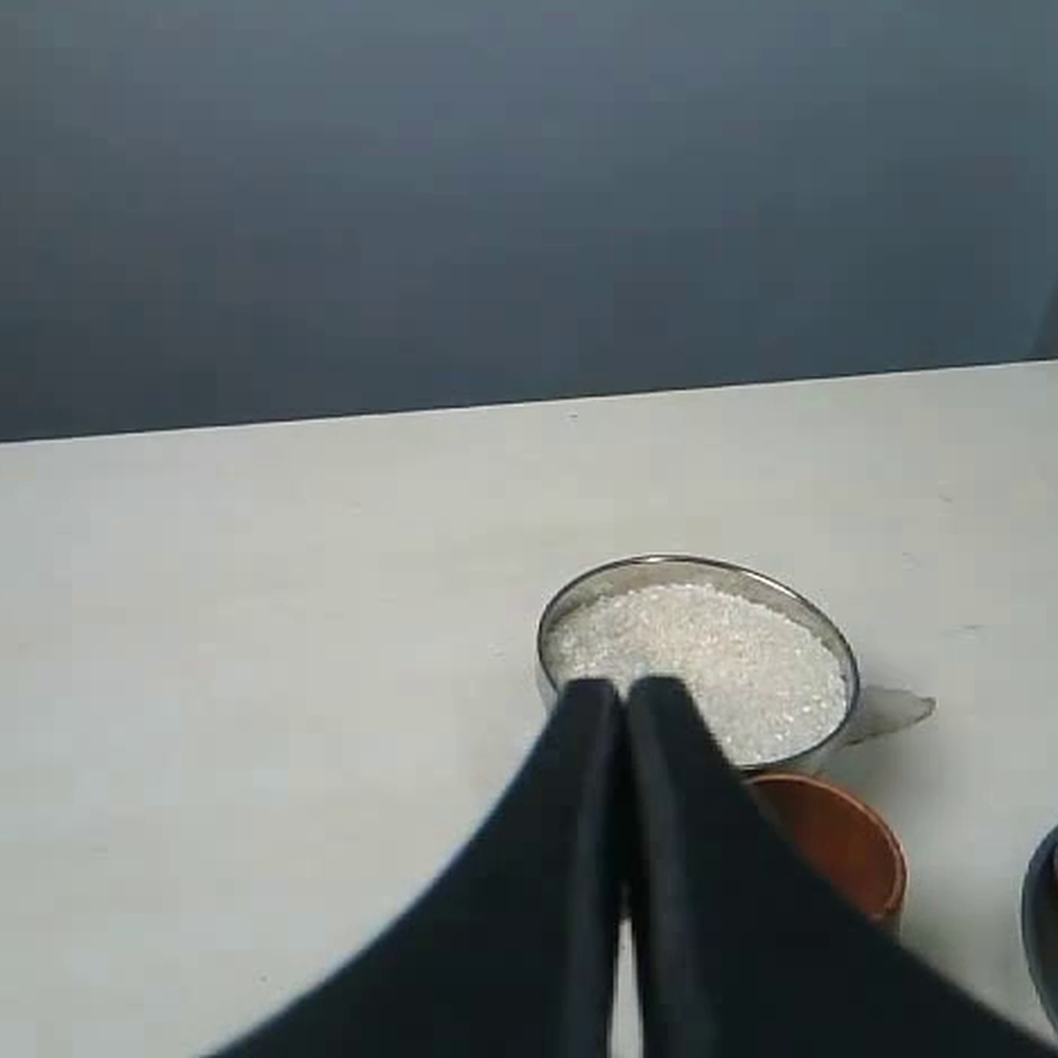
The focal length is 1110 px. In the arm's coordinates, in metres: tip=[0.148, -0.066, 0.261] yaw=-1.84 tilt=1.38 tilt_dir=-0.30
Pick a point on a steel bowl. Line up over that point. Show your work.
Steel bowl: at (698, 659)
Going straight down, the gripper lands: below the picture
Gap right in the picture ≈ 0.077 m
Gap up in the picture ≈ 0.297 m
Picture right, in the arm's axes = (cos(yaw), sin(yaw)) = (cos(-1.84), sin(-1.84)) = (-0.266, -0.964)
Picture up, in the arm's axes = (-sin(yaw), cos(yaw)) = (0.964, -0.266)
Move = gap right × picture right + gap up × picture up = 0.077 × (-0.266, -0.964) + 0.297 × (0.964, -0.266) = (0.266, -0.153) m
Target = tip + move = (0.148, -0.066) + (0.266, -0.153) = (0.414, -0.219) m
Length of the move = √(0.266² + (-0.153)²) = 0.307 m
Lined up before moving (within 0.02 m)? 0.307 ≥ 0.02, so no
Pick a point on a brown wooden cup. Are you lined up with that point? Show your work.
Brown wooden cup: at (835, 847)
Going straight down, the gripper lands: below the picture
Gap right in the picture ≈ 0.116 m
Gap up in the picture ≈ 0.185 m
Picture right, in the arm's axes = (cos(yaw), sin(yaw)) = (cos(-1.84), sin(-1.84)) = (-0.266, -0.964)
Picture up, in the arm's axes = (-sin(yaw), cos(yaw)) = (0.964, -0.266)
Move = gap right × picture right + gap up × picture up = 0.116 × (-0.266, -0.964) + 0.185 × (0.964, -0.266) = (0.147, -0.161) m
Target = tip + move = (0.148, -0.066) + (0.147, -0.161) = (0.295, -0.227) m
Length of the move = √(0.147² + (-0.161)²) = 0.218 m
Lined up (within 0.02 m)? 0.218 ≥ 0.02, so no
